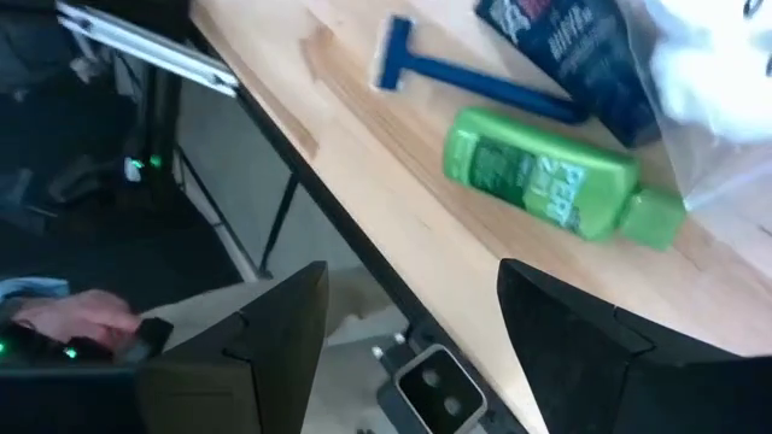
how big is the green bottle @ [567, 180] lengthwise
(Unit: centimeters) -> around 9.7 centimeters
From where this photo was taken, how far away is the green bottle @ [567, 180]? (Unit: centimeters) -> Somewhere near 15.3 centimeters.
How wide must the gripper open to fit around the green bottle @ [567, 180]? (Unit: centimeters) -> It measures about 3.4 centimeters.
